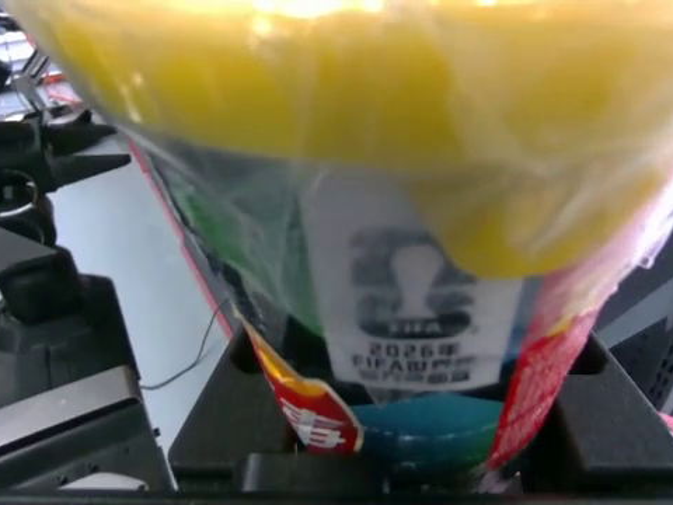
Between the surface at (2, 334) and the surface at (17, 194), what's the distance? around 17.2 centimetres
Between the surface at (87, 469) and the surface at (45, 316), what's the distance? around 20.5 centimetres
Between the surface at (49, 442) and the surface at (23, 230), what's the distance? around 22.9 centimetres
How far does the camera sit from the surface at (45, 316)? around 56.1 centimetres
